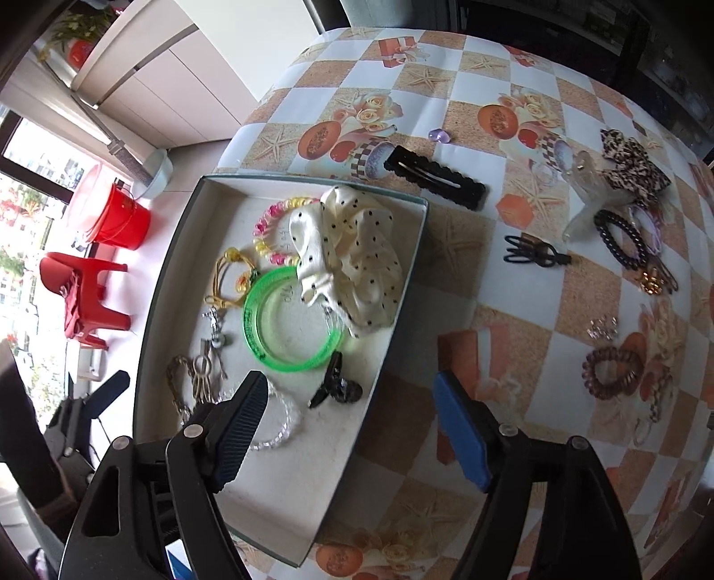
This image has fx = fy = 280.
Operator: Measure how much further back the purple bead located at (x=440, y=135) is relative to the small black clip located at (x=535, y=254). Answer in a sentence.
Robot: It's 3.7 cm farther away.
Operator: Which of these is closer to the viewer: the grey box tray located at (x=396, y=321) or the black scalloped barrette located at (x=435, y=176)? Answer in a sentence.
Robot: The nearer one is the grey box tray.
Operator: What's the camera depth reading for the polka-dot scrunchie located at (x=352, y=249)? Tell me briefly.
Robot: 16.2 cm or so.
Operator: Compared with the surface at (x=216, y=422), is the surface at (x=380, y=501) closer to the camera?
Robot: no
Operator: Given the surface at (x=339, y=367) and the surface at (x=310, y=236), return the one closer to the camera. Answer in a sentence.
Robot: The surface at (x=310, y=236) is nearer the lens.
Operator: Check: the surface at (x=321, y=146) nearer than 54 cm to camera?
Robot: yes
